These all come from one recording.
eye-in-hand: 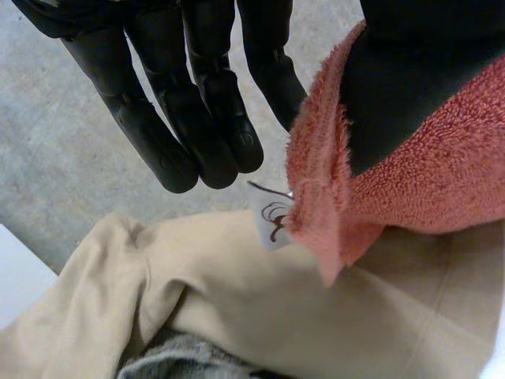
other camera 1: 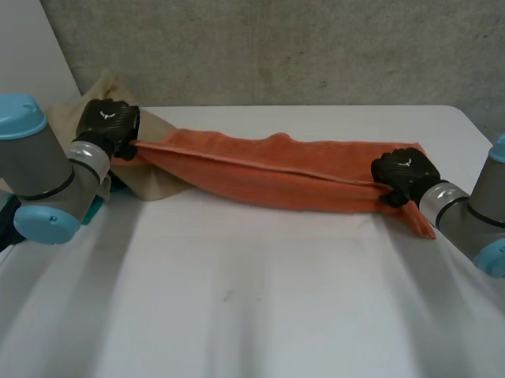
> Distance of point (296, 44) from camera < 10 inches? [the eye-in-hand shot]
no
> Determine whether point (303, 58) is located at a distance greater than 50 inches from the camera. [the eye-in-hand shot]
no
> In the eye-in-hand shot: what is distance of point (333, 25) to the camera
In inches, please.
22.3 inches
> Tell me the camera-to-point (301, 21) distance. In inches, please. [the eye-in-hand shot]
21.8 inches
